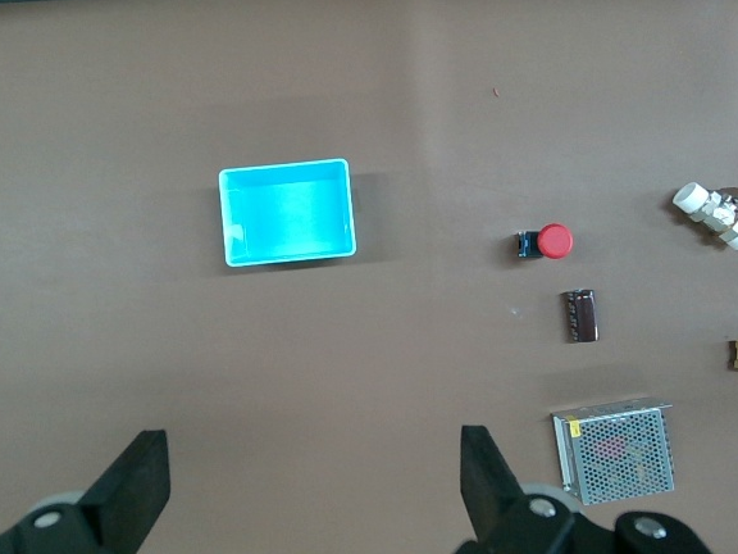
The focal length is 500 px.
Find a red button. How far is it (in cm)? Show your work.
Position in the image: (554, 239)
Opposite edges: (537, 241), (573, 241)
Span in the image = 573 - 537 = 36 px
True span ≈ 4.0 cm
Depth = focal length · true span / span in the image = 500 · 4.0 / 36 = 55.6 cm
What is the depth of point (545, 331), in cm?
62.3
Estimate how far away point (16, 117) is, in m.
0.623
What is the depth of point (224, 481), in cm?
61.8
